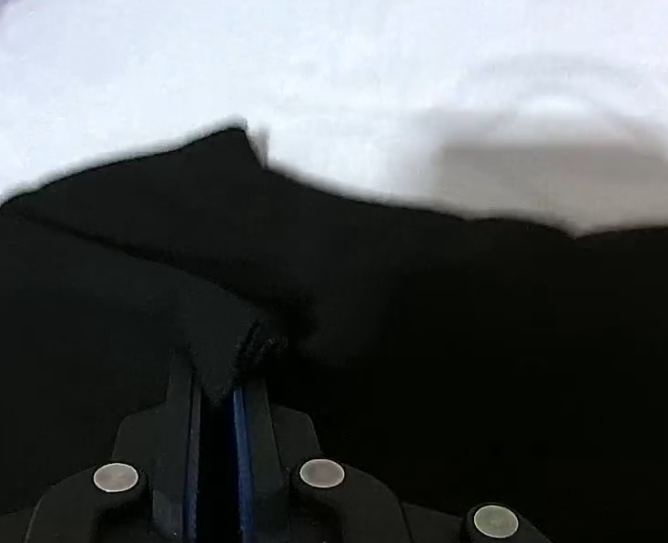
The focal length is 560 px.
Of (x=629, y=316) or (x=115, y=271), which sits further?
(x=115, y=271)

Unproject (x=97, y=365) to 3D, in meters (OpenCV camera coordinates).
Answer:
(-0.064, 0.027, 0.145)

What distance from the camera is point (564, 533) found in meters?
0.098

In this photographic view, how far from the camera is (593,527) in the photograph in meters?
0.096

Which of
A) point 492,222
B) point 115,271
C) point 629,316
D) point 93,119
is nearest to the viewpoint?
point 629,316

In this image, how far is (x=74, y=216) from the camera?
178mm

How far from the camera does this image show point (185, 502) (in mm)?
74

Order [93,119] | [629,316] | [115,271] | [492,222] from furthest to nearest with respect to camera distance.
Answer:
1. [93,119]
2. [115,271]
3. [492,222]
4. [629,316]

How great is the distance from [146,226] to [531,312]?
0.114 m

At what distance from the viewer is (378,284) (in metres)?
0.134

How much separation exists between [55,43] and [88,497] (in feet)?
1.168

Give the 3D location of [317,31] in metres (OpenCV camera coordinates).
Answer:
(-0.004, -0.103, 0.229)

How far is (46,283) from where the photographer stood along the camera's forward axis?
0.165 meters

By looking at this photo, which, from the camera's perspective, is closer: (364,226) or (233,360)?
(233,360)

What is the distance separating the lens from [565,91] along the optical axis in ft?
0.548

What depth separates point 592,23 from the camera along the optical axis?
0.592 ft

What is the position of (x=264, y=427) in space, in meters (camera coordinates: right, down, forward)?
(-0.011, 0.027, 0.094)

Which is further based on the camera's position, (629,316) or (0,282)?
(0,282)

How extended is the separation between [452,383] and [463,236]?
0.117ft

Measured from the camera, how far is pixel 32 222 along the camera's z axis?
0.600 feet

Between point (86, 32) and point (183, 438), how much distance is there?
0.327 metres

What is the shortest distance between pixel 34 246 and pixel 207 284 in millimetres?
76

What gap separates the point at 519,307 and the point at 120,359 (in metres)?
0.103
